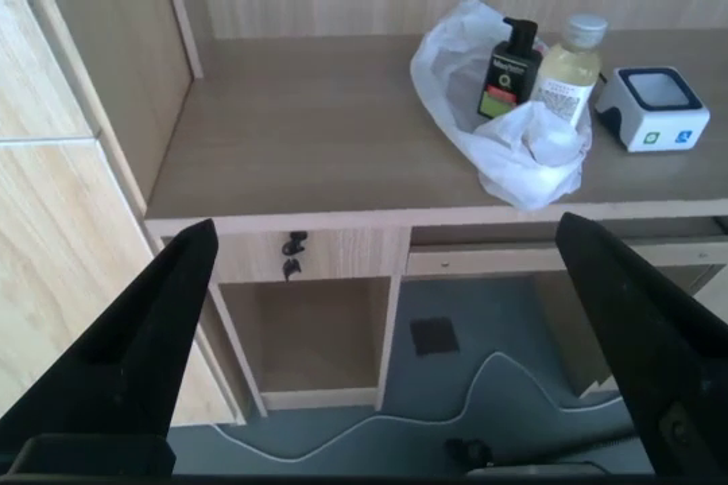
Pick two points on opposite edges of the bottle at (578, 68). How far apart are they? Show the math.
Real size ≈ 5.7 cm
Edge pixels: (546, 55), (597, 76)
Size in pixels = √((597 − 546)² + (76 − 55)²) = 55 px
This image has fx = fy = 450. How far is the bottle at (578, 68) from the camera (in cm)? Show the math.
Distance from the camera = focal length × real size ÷ size in pixels = 450 × 5.7 ÷ 55 = 46.6 cm
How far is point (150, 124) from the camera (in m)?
0.506
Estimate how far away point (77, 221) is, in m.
0.470
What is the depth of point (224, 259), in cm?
55.4
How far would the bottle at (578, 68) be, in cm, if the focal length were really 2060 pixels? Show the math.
Distance from the camera = focal length × real size ÷ size in pixels = 2060 × 5.7 ÷ 55 = 213.5 cm
